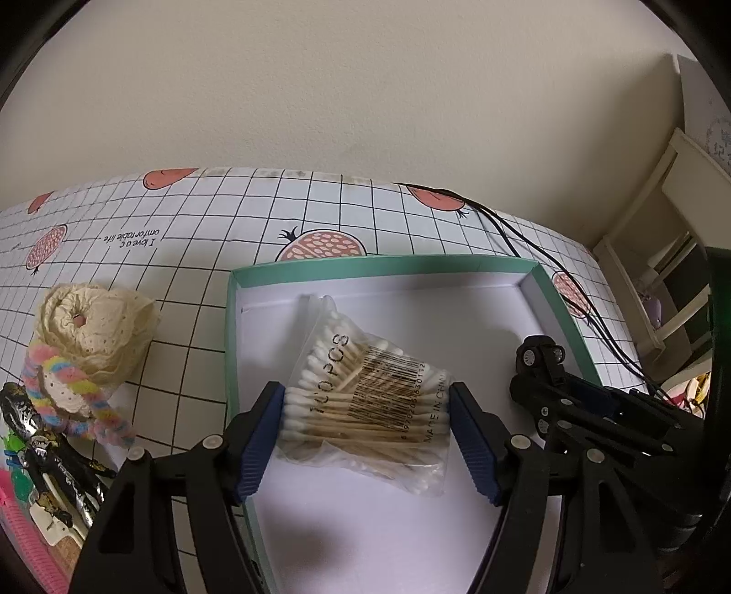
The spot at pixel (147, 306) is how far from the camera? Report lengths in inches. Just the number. 4.3
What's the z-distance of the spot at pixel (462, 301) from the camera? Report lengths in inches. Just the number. 7.6
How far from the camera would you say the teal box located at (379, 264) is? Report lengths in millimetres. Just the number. 166
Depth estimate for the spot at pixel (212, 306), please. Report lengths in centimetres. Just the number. 15.6
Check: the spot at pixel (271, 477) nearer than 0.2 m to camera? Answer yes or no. Yes.
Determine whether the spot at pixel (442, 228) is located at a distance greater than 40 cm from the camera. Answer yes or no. No.
